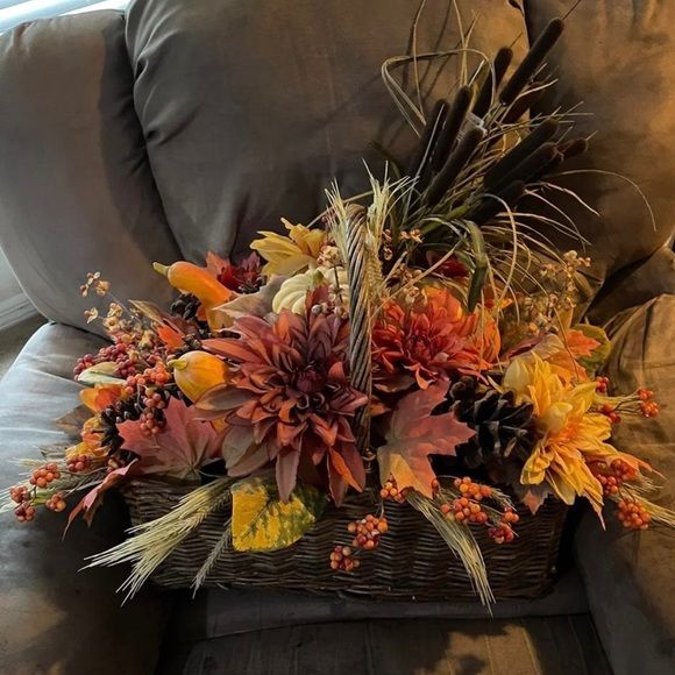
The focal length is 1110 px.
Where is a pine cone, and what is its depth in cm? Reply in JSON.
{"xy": [492, 425], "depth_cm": 110.3}
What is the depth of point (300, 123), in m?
1.32
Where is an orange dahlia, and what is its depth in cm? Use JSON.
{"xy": [289, 400], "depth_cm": 106.7}
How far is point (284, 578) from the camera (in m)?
1.22
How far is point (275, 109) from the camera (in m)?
1.31
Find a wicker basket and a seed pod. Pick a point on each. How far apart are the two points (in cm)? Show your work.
Wicker basket: at (405, 534), depth ≈ 116.0 cm
Seed pod: at (452, 127), depth ≈ 118.6 cm
Offset in the image plane ≈ 43.4 cm
Depth offset = 118.6 − 116.0 = 2.6 cm
Distance = √(offset in the image plane² + depth offset²) = √(43.4² + 2.6²) = 43.5 cm
